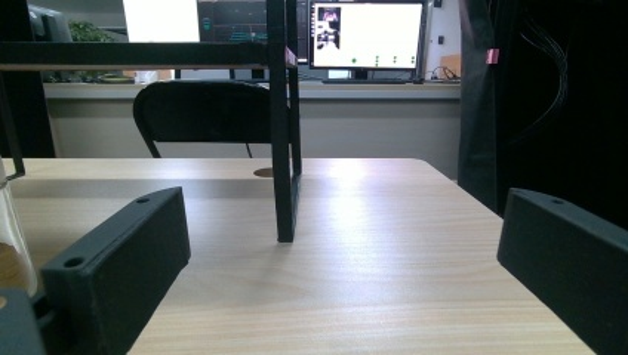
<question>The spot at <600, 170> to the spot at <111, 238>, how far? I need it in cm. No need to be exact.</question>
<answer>Roughly 145 cm in a straight line.</answer>
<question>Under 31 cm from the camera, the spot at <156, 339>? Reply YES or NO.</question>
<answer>YES</answer>
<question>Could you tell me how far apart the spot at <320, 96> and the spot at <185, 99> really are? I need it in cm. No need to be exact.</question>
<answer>The distance is about 79 cm.</answer>
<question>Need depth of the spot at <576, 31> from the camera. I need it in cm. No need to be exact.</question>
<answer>Its depth is about 108 cm.</answer>
